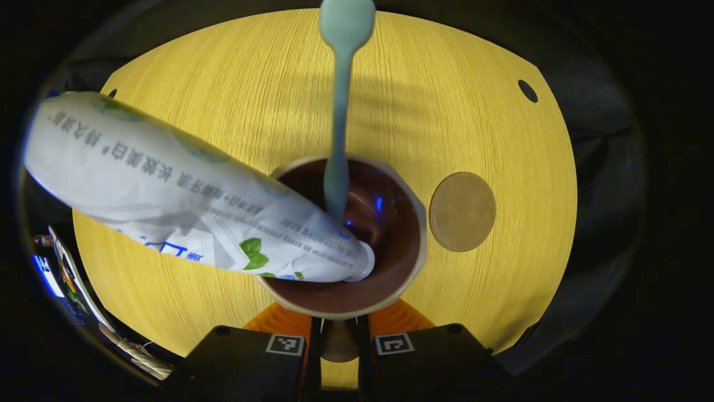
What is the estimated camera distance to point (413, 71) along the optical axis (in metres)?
0.218

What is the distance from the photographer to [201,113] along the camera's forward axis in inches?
7.19

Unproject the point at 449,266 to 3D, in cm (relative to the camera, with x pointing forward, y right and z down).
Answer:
(23.3, 11.6, 9.2)

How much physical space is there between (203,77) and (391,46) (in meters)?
0.266

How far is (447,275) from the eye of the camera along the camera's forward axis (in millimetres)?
234

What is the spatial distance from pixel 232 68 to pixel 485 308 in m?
0.548

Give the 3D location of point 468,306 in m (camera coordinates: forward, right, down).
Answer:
(0.244, 0.170, 0.177)

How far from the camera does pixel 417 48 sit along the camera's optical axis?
21.9 centimetres

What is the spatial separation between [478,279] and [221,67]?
1.600ft

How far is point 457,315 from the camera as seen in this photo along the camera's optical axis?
0.792 ft

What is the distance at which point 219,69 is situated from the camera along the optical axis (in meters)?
0.181

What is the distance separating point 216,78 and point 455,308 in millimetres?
483

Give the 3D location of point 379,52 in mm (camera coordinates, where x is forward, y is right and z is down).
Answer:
(211, 36, -223)

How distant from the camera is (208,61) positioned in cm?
17.3

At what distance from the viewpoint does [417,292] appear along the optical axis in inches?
9.01

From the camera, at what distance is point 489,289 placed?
0.818ft
